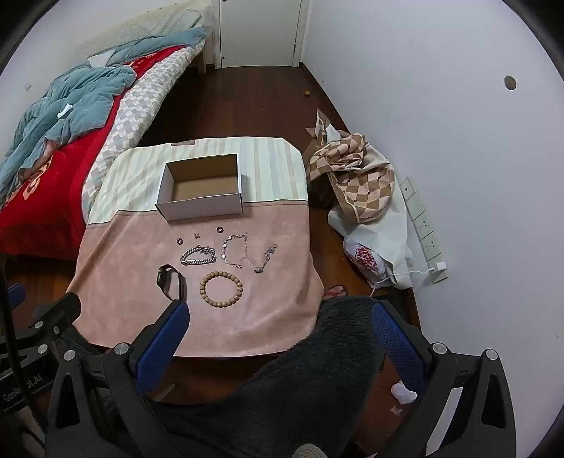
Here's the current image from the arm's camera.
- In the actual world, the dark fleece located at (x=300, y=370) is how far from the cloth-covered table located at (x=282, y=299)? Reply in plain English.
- ~144 millimetres
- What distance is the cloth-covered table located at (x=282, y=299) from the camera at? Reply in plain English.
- 394 millimetres.
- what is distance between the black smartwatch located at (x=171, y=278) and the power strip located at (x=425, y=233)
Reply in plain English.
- Around 853 millimetres.
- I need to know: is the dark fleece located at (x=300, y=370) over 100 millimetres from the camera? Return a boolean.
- True
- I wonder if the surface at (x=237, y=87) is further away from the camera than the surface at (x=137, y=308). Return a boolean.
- True
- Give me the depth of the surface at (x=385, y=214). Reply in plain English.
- Estimated at 823 millimetres.
